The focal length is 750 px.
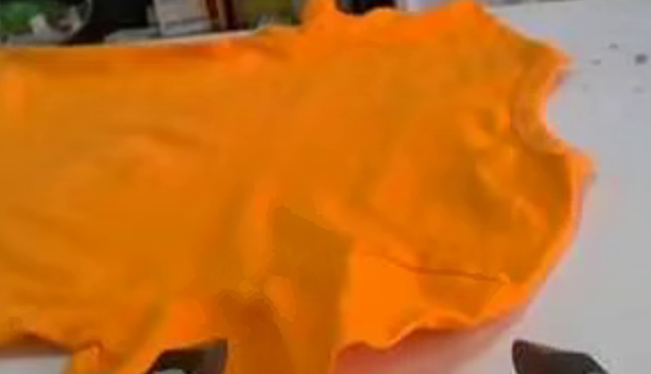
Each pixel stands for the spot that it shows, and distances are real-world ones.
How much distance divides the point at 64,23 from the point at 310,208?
1.83m

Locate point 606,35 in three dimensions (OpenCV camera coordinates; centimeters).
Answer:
(21.1, -11.4, 55.4)

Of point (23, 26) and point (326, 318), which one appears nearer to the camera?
point (326, 318)

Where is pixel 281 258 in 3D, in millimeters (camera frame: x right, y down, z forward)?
(-21, 34, 356)

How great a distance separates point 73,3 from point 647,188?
6.705 ft

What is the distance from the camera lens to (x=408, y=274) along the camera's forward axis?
32.3 cm

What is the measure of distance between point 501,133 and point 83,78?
0.40 m

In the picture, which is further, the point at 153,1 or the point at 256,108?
the point at 153,1

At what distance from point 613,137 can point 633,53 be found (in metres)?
0.13

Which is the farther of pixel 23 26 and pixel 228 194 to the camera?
pixel 23 26

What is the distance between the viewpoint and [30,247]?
0.41 meters

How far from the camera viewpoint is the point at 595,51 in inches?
20.89

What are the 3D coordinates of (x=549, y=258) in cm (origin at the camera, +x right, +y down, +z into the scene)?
(9.7, 3.1, 32.0)

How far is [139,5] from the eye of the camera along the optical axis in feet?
6.90

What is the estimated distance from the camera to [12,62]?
69.4 cm

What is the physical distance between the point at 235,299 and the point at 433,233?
0.10 meters

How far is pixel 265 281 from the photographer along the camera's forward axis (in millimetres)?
337

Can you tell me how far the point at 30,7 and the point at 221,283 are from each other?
184.2 cm

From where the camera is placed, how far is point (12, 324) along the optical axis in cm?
34.3

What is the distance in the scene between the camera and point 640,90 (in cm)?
46.3

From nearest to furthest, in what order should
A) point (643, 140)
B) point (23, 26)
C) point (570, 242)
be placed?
point (570, 242) → point (643, 140) → point (23, 26)

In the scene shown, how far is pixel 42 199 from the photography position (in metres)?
0.47

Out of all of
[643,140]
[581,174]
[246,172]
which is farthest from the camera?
[246,172]
